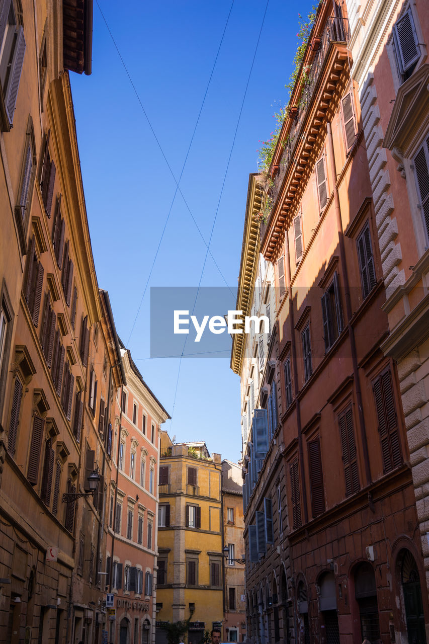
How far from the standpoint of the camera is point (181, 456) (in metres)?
55.3

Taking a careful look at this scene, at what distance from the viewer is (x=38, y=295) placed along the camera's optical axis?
14.7 metres

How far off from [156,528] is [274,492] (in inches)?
911

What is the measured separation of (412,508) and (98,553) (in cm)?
2094

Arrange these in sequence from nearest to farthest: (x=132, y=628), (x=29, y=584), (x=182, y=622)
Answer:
(x=29, y=584) < (x=132, y=628) < (x=182, y=622)

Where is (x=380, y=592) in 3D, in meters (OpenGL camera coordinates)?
(2.92, -4.74, -11.31)

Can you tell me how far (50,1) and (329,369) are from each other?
10.2m

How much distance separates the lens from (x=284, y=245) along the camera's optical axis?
21938 mm

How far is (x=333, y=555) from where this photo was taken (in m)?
14.3

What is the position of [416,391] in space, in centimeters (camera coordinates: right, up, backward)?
(310, -106, -988)

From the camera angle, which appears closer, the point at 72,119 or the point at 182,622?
the point at 72,119

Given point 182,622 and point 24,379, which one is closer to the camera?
point 24,379

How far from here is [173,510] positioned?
53.6 m

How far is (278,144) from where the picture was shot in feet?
70.3

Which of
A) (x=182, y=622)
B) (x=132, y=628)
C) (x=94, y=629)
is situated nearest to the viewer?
(x=94, y=629)

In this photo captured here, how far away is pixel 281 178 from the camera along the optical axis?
21.2 meters

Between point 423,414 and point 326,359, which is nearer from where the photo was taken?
point 423,414

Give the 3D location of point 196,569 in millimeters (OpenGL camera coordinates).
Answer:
(-1430, -20082, -52406)

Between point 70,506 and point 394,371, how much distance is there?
13.1 metres

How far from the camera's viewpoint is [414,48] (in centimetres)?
1077

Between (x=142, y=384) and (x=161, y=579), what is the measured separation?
19198 mm

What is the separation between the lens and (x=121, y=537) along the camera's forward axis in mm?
34656

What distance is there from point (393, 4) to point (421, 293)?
5.64m
